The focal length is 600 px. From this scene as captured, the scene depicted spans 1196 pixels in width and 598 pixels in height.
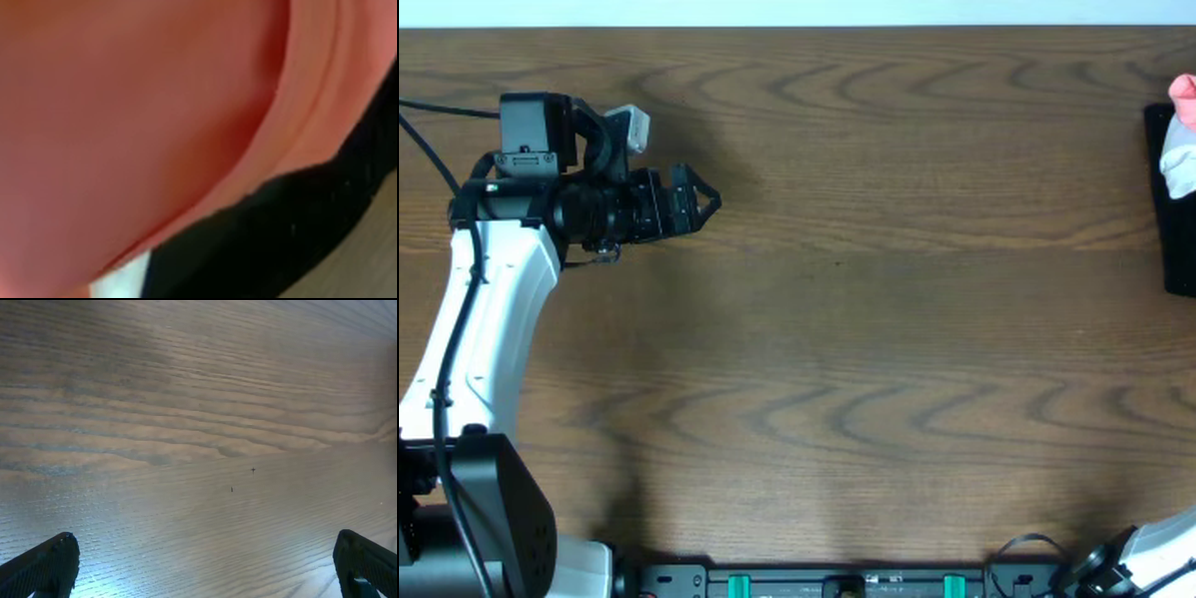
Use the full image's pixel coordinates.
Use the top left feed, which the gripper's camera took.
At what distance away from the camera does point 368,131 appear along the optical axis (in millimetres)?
296

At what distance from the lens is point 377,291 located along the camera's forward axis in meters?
0.304

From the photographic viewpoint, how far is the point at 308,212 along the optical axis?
0.303 meters

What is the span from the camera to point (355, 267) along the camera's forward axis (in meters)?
0.304

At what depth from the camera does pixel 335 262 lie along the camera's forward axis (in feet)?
1.003

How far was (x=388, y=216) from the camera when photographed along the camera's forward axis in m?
0.300

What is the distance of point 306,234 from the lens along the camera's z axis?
11.97 inches
